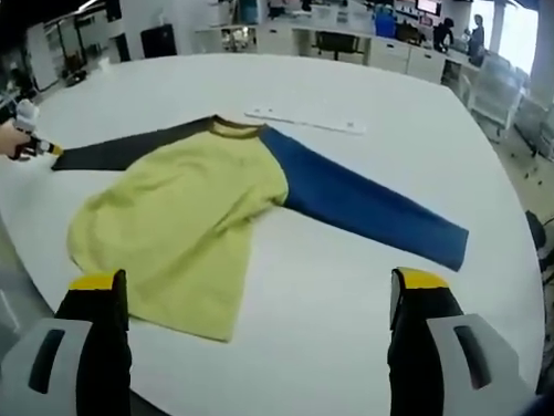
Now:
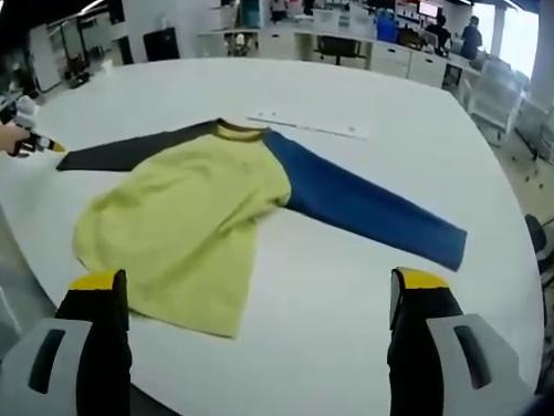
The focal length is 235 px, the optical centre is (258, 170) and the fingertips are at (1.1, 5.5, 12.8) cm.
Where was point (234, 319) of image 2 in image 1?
[229, 322]
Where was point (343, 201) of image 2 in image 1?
[341, 200]
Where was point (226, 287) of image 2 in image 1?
[221, 288]
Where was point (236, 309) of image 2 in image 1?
[230, 311]
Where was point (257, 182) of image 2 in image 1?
[253, 179]
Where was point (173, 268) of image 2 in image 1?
[169, 268]
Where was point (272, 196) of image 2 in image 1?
[269, 194]
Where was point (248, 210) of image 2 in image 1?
[243, 210]
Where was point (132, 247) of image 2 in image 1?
[126, 247]
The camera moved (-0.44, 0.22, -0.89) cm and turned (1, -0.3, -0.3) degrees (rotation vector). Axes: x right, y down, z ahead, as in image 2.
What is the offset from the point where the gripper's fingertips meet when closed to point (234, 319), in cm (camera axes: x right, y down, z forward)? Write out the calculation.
Same point in image 1: (229, 322)
Lens distortion: too large to triangulate
Depth ≈ 22.7 cm
Right of the camera ≈ -2.7 cm
Down from the camera ≈ 17.0 cm
From the fingertips = (right, down, depth) - fingertips = (-2.7, 17.0, 22.7) - (1.1, 5.5, 12.8) = (-3.8, 11.5, 9.9) cm
Is that point where the fingertips would close? no
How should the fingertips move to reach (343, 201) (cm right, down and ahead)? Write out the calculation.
Same point in image 1: (341, 200)
Lens distortion: small
Without the rotation = (341, 200) rotated by (-1, 0.3, 0.3) degrees = (342, 205)
Disparity in y = 205 - 201 = 4 px, too small to triangulate
Depth ≈ 34.8 cm
Right of the camera ≈ 13.2 cm
Down from the camera ≈ 5.0 cm
From the fingertips = (right, down, depth) - fingertips = (13.2, 5.0, 34.8) - (1.1, 5.5, 12.8) = (12.1, -0.5, 22.0) cm
Is that point where the fingertips would close? no
